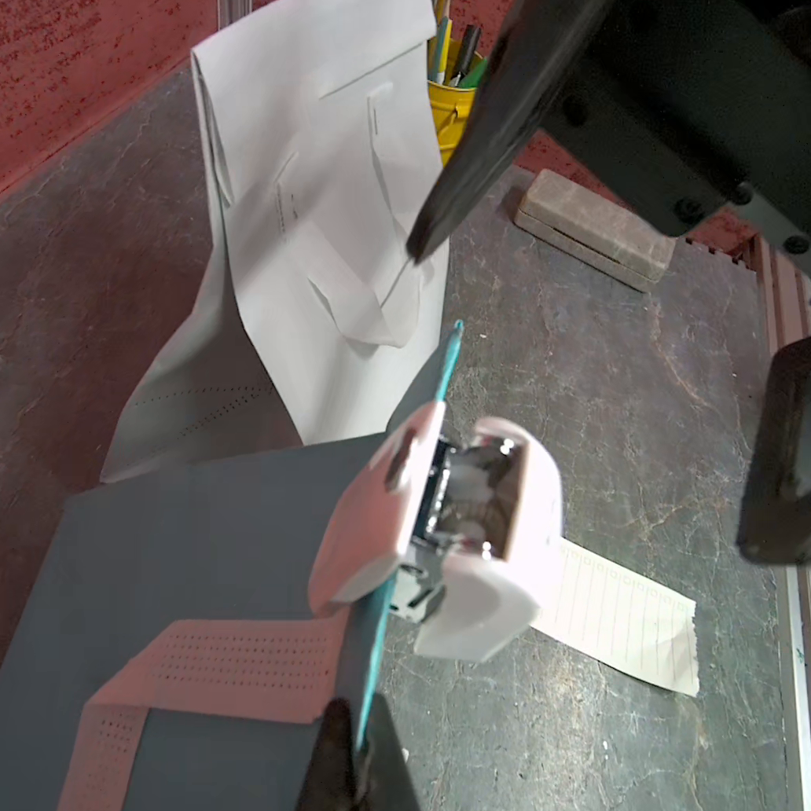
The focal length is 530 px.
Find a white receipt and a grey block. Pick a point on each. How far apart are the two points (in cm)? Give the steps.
White receipt: at (621, 618), depth ≈ 37.1 cm
Grey block: at (578, 222), depth ≈ 55.3 cm
Gap across the image ≈ 32.8 cm
Depth gap = 55.3 − 37.1 = 18.2 cm
Straight-line distance = √(gap across the image² + depth gap²) = √(32.8² + 18.2²) = 37.5 cm
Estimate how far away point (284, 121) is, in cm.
21.1
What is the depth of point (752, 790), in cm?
32.7
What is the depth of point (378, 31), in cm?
26.4
